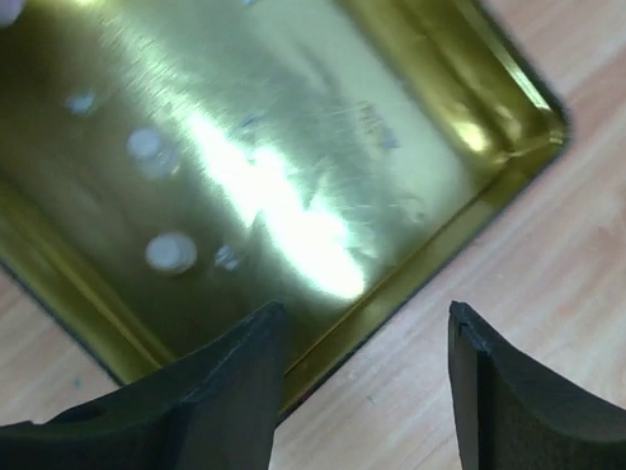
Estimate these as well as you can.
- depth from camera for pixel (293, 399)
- 8.3in
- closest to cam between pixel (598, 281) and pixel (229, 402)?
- pixel (229, 402)
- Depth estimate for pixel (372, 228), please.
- 8.9in
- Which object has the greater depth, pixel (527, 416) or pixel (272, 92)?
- pixel (272, 92)
